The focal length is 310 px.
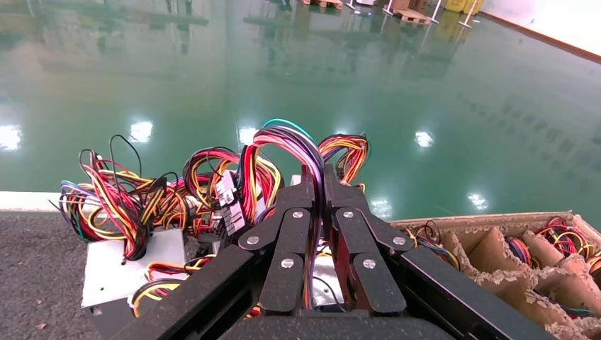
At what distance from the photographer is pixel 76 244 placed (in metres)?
0.44

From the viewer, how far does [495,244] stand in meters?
0.49

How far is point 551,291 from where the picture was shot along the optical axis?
489 mm

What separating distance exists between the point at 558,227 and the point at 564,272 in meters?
0.10

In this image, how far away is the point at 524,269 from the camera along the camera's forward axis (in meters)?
0.45

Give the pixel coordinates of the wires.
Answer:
(283, 141)

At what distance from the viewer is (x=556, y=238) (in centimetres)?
51.8

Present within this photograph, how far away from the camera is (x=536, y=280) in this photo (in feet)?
1.45

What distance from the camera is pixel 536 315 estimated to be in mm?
424

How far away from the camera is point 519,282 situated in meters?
0.45

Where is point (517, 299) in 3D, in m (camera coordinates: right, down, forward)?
(0.318, 0.186, 0.450)

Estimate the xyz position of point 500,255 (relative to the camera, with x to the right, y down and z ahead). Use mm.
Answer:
(315, 129, 484)
